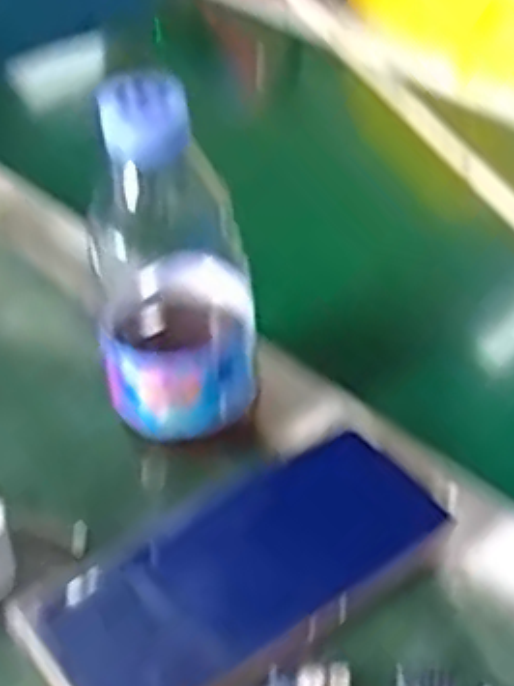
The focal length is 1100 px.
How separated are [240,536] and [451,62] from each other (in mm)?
434

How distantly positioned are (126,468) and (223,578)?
0.062 m

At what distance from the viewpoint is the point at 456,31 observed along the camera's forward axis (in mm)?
782

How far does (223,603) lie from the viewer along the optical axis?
1.537 feet

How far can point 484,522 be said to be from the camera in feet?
1.454

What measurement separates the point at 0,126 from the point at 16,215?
2.267 ft

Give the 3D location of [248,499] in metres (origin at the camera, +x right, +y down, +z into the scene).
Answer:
(-0.003, 0.066, 0.465)

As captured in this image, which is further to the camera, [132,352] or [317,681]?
[132,352]

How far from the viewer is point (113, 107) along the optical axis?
15.58 inches

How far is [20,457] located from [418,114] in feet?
0.778

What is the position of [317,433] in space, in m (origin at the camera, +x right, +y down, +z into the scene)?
(0.027, 0.040, 0.483)

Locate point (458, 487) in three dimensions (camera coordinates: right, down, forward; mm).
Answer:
(83, 60, 451)

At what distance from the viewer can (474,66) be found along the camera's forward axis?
0.774 meters

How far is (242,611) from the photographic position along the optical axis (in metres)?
0.471

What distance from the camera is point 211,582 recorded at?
0.467 metres

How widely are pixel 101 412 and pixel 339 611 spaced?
14.7 cm

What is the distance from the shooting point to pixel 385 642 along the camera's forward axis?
40.7cm

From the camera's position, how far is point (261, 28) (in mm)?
956

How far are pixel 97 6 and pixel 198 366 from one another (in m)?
0.862
